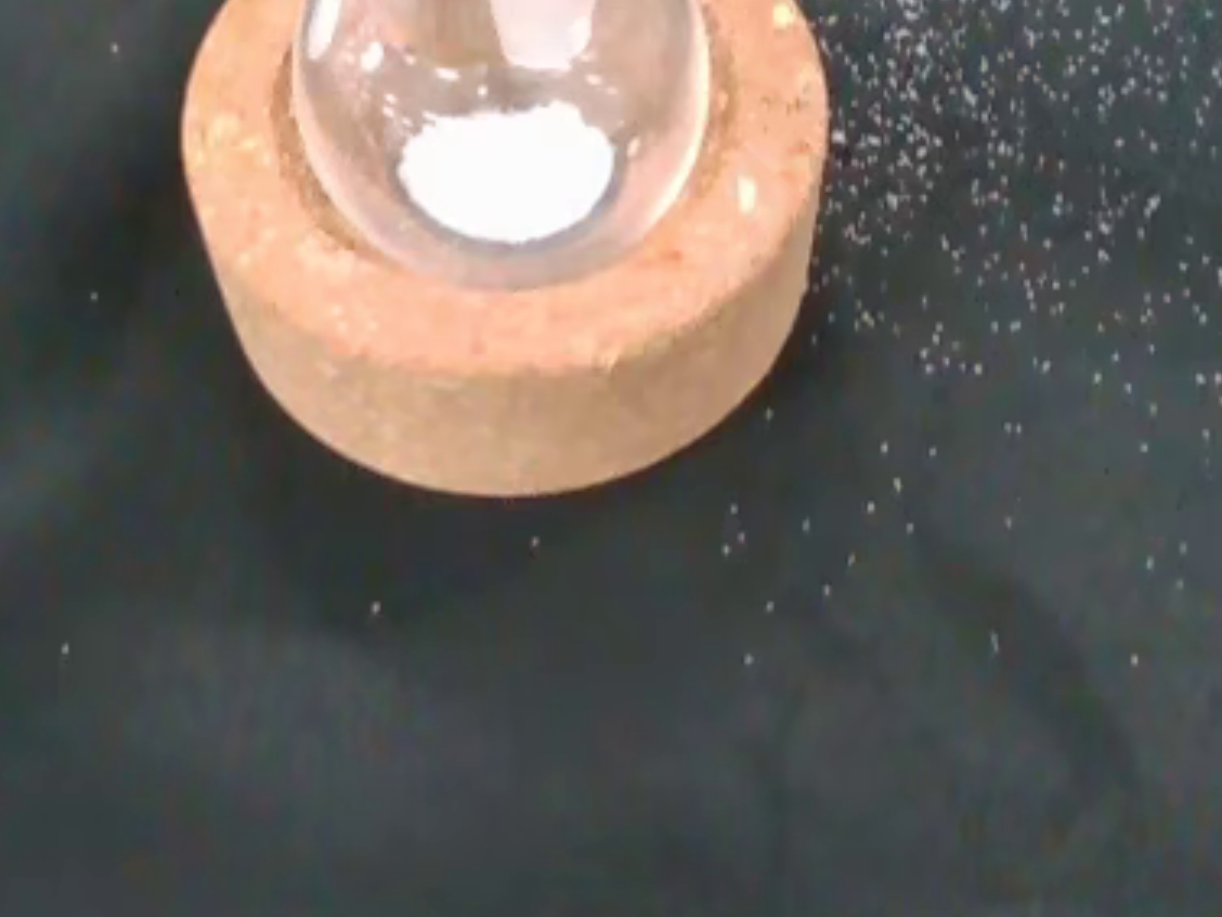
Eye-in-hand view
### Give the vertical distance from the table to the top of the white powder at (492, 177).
38 mm

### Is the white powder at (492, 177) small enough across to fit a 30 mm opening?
yes

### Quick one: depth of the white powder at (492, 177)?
228 mm

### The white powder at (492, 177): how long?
24 mm

